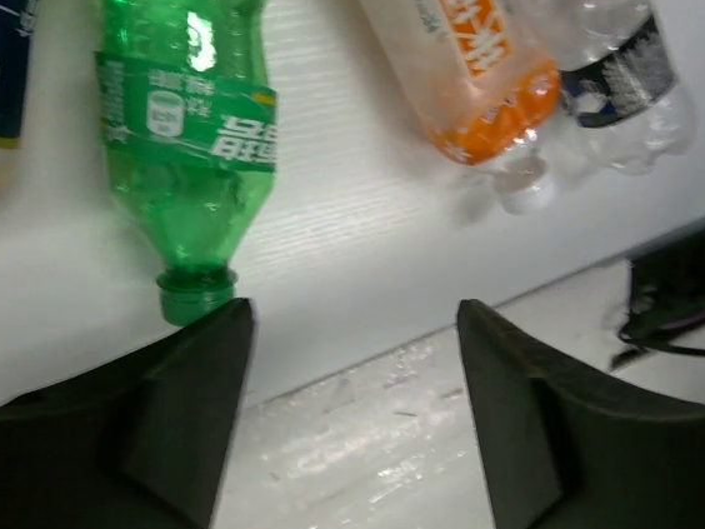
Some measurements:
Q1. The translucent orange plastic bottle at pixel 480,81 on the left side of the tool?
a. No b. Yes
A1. a

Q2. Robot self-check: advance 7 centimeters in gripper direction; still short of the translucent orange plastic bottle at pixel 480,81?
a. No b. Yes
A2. b

